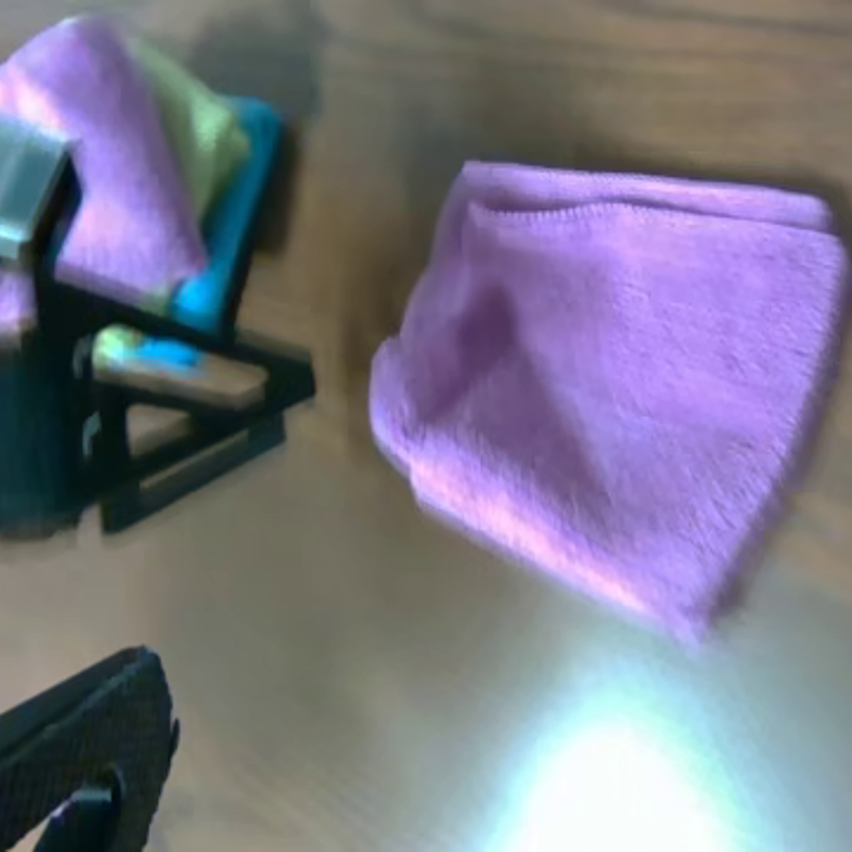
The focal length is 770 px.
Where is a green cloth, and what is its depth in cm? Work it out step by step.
Pixel: (209, 140)
Opposite edges: (164, 128), (227, 103)
Span in pixels = sqrt((227 - 164)**2 + (128 - 103)**2) = 68 px
Real span ~ 3.4 cm
Distance from the camera = focal length * real span / span in pixels = 770 * 3.4 / 68 = 38.5 cm
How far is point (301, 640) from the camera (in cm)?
37.2
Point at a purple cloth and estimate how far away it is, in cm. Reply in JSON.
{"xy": [67, 84], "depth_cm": 35.3}
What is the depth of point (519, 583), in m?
0.317
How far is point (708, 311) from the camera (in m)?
0.273
